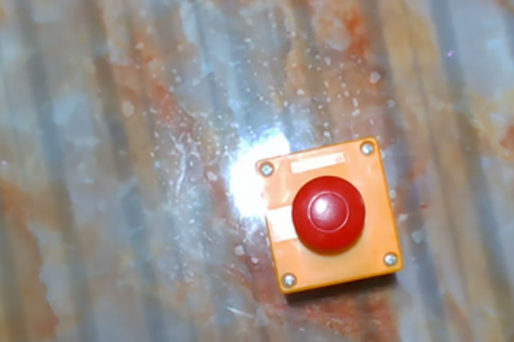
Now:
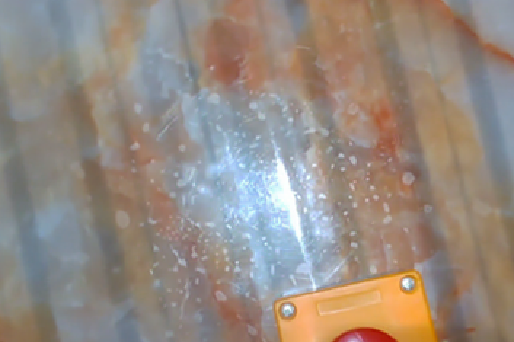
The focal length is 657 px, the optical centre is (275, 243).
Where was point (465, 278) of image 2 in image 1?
[420, 163]
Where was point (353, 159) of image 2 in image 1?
[327, 60]
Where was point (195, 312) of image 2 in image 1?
[190, 189]
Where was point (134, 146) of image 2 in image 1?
[139, 46]
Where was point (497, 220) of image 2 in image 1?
[449, 114]
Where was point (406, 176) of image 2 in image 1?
[373, 75]
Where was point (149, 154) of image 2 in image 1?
[151, 53]
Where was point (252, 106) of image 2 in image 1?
[241, 13]
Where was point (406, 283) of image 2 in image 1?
[366, 147]
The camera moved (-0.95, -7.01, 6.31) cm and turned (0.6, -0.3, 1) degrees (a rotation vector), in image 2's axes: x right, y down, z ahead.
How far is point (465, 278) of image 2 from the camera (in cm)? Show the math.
Same point in image 1: (420, 163)
Lens distortion: small
With the camera's turn undone = (420, 163) rotated by (-0.6, 0.3, -1) degrees = (422, 167)
Shift in y = 167 - 278 = -111 px
Pixels from centre = 167 - 243 = -76 px
Depth = (focal length × move down - pixels from centre × move ahead) / shift = (657 × (-7.01) - (-76) × 6.31) / (-111) = (-4605.57 - (-479.56)) / (-111) = -4126.01 / (-111) = 37.2 cm
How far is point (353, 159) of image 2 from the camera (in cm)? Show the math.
Same point in image 1: (327, 60)
Lens distortion: small
With the camera's turn undone = (327, 60) rotated by (-0.6, 0.3, -1) degrees = (327, 66)
Shift in y = 66 - 159 = -93 px
Pixels from centre = 66 - 243 = -177 px
Depth = (focal length × move down - pixels from centre × move ahead) / shift = (657 × (-7.01) - (-177) × 6.31) / (-93) = (-4605.57 - (-1116.87)) / (-93) = -3488.7 / (-93) = 37.5 cm
